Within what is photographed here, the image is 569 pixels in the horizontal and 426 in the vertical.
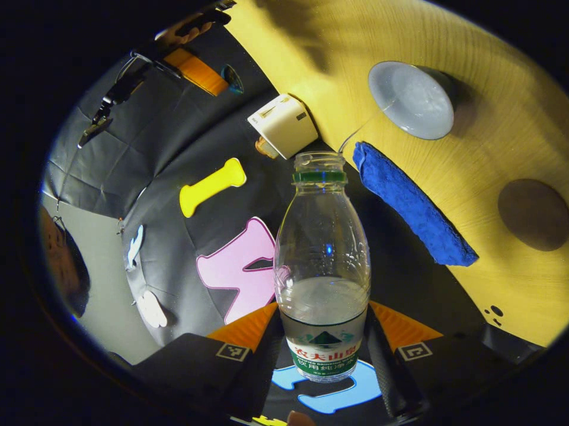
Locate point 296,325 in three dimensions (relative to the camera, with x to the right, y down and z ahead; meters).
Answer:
(0.003, 0.069, 0.087)

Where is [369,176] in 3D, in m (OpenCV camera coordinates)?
(0.167, -0.085, 0.350)

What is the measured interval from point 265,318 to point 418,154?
0.256 m

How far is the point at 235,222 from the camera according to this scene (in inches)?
20.76

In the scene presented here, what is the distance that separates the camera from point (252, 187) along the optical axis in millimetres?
557

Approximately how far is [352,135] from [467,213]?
0.259 meters

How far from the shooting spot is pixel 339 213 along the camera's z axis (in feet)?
0.283

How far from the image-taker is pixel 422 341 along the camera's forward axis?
0.051m

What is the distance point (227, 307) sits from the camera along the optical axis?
17.08 inches

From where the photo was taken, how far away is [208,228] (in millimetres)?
555

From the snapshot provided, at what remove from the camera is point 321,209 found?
0.285ft

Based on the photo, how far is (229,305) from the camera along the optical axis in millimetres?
434

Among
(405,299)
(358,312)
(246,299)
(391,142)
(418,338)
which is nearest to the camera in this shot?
(418,338)

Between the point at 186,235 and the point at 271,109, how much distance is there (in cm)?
49.6

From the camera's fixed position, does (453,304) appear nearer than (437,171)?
No

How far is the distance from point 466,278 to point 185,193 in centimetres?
88.6

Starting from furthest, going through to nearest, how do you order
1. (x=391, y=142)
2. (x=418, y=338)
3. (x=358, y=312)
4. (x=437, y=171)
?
(x=391, y=142) > (x=437, y=171) > (x=358, y=312) > (x=418, y=338)

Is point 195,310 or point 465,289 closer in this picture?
point 465,289

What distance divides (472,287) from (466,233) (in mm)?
202

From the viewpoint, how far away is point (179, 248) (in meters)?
0.572

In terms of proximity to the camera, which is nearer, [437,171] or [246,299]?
[437,171]

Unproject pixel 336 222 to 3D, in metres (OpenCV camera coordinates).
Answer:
(0.023, 0.005, 0.085)
